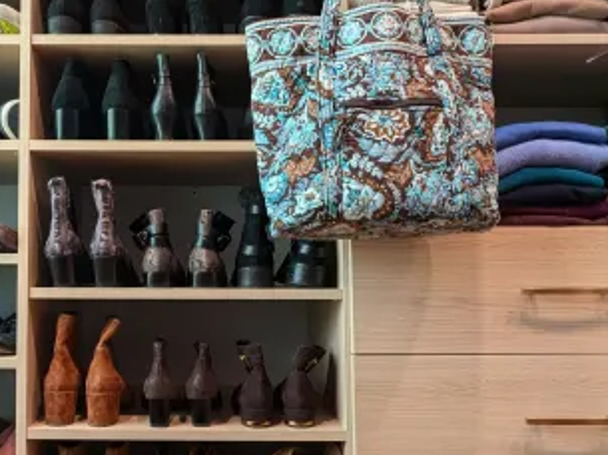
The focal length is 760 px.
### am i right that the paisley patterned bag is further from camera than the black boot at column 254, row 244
no

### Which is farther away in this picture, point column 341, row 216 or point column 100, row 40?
It would be point column 100, row 40.

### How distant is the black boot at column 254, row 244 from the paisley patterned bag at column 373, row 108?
Looks like 0.37 meters.

